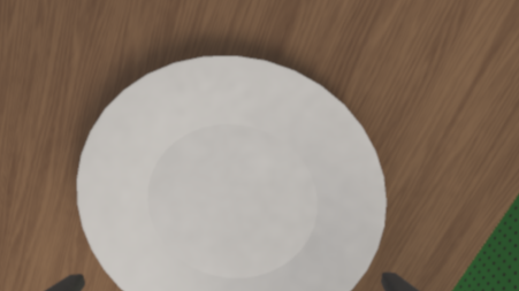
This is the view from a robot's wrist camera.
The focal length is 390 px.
1. Need depth of the plate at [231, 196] from the camera.
(A) 7.6 centimetres
(B) 3.5 centimetres
(C) 34.7 centimetres
(D) 16.2 centimetres
C
2. Left or right of the gripper: the plate?
(A) right
(B) left
B
3. Along the approach direction, how far is the point at [321, 257] past the fingertips?
(A) 9.3 centimetres
(B) 20.8 centimetres
(C) 6.3 centimetres
(D) 13.9 centimetres
B
4. Compared with the jaws, is the point at [321, 257] on the left or the right?
(A) right
(B) left
A
5. After going 50 centimetres forward, am I still short of the point at [288, 224]?
(A) No
(B) Yes
A
